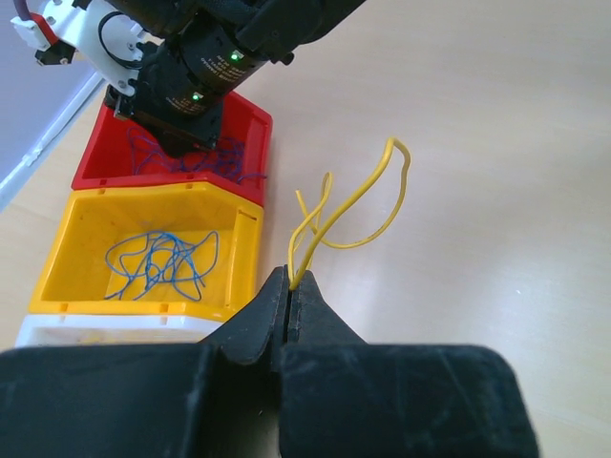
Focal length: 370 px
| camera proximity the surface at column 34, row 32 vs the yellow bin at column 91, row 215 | the surface at column 34, row 32 |
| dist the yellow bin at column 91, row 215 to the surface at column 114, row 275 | 6.6 centimetres |
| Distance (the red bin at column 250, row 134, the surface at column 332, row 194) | 10.9 centimetres |
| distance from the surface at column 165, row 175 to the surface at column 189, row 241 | 8.2 centimetres |
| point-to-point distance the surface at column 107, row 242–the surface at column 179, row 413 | 40.7 centimetres |
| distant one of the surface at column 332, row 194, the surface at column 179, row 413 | the surface at column 332, row 194 |
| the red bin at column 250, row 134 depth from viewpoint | 40.0 centimetres |
